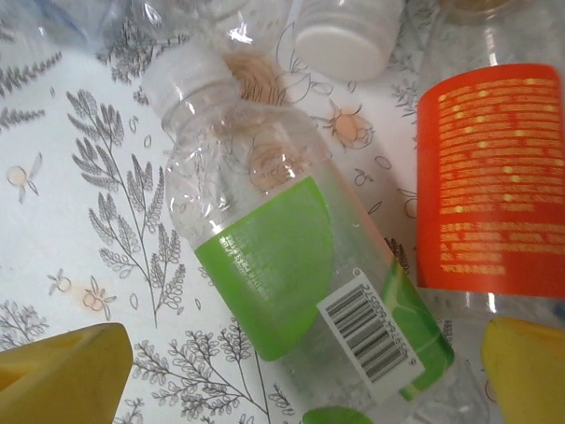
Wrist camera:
In image terms, the vertical direction the orange-labelled bottle located at (495, 181) must move to reach the green-labelled bottle located at (280, 275) is down.
Vertical direction in the photo, the green-labelled bottle located at (280, 275) to the white cap located at (346, 27): up.
The correct sideways move for the gripper to line up with the orange-labelled bottle located at (495, 181) is to the right.
Relative to the gripper, the white cap located at (346, 27) is on the right.
Which way the orange-labelled bottle located at (495, 181) moves to reach the green-labelled bottle located at (280, 275), left or right in the image: left.
